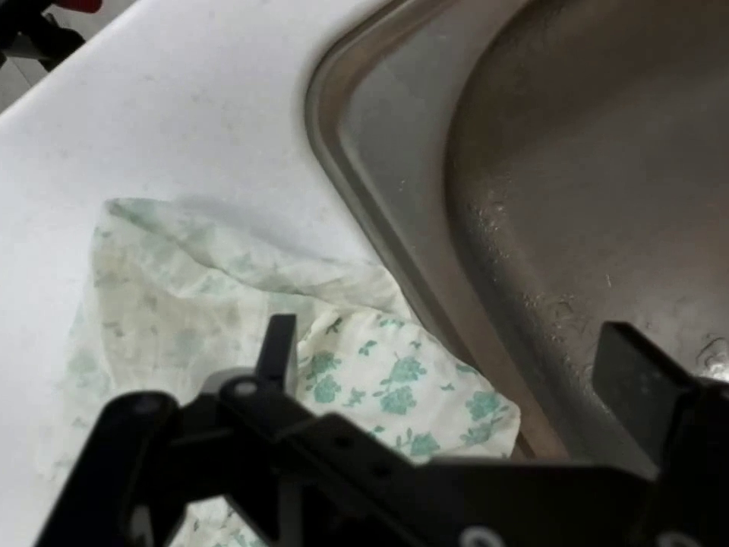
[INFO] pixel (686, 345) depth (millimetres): 467
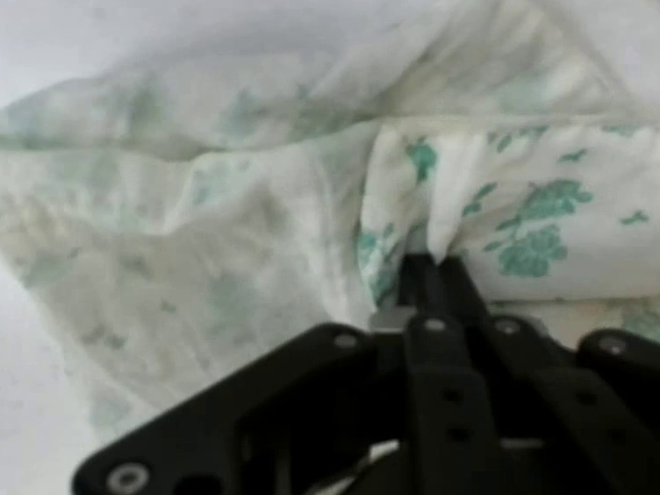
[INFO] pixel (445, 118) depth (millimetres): 156
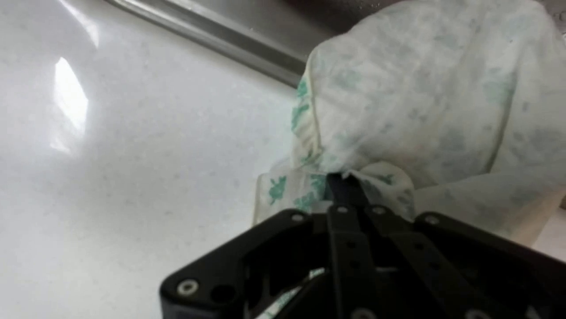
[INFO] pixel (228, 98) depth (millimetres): 159
